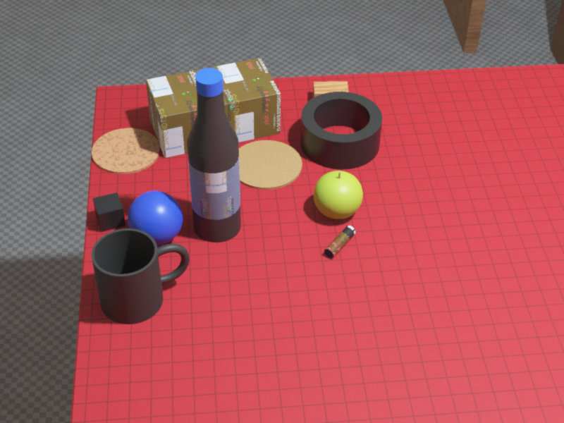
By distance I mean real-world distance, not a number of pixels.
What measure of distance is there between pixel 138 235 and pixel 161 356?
0.456 feet

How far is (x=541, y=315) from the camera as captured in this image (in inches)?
43.72

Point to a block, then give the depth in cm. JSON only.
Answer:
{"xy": [109, 211], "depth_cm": 118.3}

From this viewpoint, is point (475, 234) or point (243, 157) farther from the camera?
point (243, 157)

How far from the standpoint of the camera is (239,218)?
1189 mm

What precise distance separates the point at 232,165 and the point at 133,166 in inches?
8.69

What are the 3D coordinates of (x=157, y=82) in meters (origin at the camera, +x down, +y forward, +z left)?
(-0.176, 1.308, 0.169)

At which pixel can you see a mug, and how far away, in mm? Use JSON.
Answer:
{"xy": [137, 287], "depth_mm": 1057}

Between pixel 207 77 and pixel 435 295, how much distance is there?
36.8 centimetres

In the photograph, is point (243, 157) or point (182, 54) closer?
point (243, 157)

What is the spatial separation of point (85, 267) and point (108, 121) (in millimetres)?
279

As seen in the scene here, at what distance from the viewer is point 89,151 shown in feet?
7.337

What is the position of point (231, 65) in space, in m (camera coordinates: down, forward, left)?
(-0.203, 1.337, 0.070)

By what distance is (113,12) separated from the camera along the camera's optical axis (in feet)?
8.719

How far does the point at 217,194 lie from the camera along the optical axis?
3.717 feet

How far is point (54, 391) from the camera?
175.5 cm

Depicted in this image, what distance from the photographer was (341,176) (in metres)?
1.194

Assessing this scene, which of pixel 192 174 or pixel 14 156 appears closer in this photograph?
pixel 192 174

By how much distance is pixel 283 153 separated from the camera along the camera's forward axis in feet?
4.284
